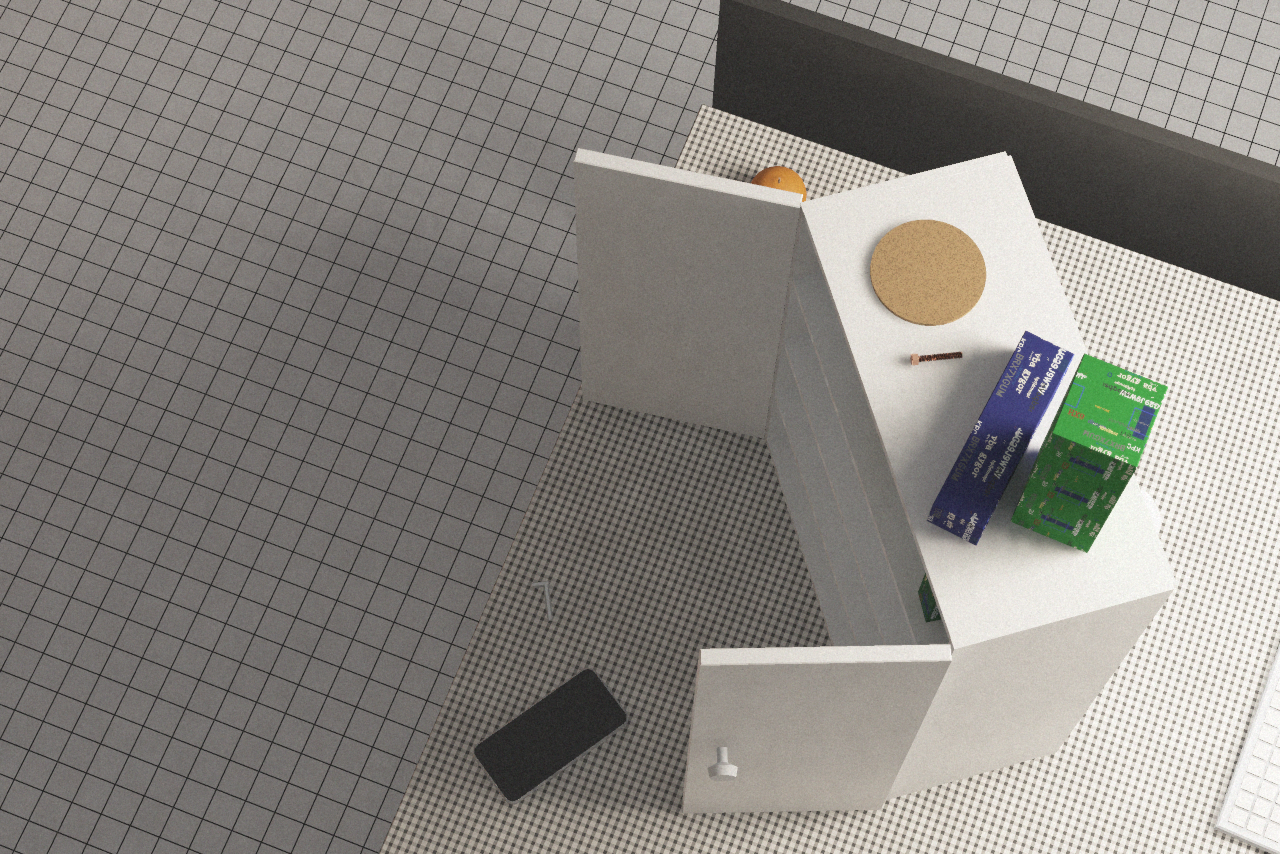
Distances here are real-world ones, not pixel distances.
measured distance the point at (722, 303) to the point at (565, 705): 0.5 meters
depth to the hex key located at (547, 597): 2.5 meters
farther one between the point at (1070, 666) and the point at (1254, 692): the point at (1254, 692)
